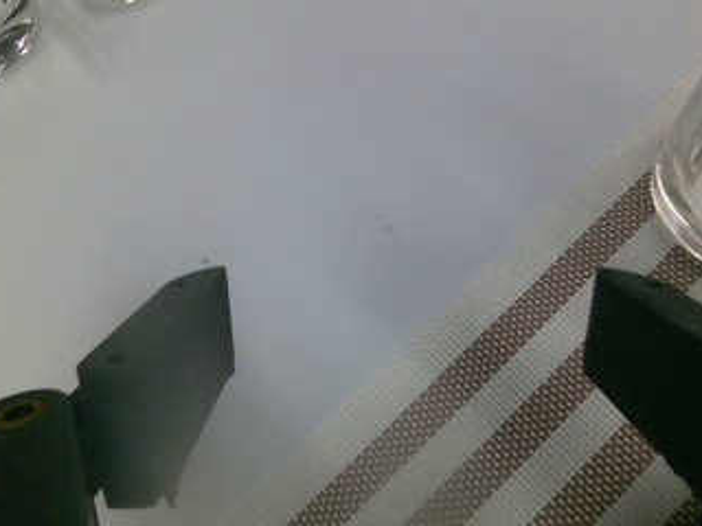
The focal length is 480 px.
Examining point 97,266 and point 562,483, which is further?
point 97,266

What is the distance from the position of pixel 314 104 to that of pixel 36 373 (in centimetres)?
15.0

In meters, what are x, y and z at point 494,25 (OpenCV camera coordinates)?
(0.060, -0.099, 0.195)

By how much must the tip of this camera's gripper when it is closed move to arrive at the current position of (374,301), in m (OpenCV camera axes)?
(-0.004, 0.007, 0.052)

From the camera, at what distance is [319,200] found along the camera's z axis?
18.2cm

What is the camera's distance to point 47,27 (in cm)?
25.1

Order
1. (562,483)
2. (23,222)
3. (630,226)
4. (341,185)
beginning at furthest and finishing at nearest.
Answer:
(23,222)
(341,185)
(630,226)
(562,483)

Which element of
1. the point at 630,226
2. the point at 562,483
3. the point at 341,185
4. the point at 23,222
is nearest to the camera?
the point at 562,483

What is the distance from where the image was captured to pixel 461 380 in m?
0.149

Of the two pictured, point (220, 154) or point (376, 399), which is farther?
point (220, 154)

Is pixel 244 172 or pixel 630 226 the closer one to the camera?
pixel 630 226

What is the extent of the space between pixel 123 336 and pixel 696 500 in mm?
149

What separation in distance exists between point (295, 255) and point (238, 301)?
0.026 m

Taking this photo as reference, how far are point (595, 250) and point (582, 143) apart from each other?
0.042 m

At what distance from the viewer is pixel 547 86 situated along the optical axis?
180mm

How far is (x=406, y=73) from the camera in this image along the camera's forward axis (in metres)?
0.195

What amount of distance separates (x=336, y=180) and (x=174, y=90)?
0.094m

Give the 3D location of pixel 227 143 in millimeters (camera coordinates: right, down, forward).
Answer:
(-52, -50, 201)

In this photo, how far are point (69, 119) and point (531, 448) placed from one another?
237mm

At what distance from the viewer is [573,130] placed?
6.75 inches

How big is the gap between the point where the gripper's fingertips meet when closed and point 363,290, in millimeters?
55

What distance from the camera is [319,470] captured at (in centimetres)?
14.9

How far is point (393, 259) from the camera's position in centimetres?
16.8

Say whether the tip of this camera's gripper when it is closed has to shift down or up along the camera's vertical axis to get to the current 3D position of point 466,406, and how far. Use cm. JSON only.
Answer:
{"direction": "down", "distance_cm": 3.8}

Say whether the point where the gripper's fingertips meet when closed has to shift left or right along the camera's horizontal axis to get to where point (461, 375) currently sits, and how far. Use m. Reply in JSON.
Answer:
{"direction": "right", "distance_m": 0.023}

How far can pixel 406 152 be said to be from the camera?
0.596 ft

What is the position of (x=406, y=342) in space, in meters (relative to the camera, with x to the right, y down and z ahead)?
(0.019, 0.026, 0.157)
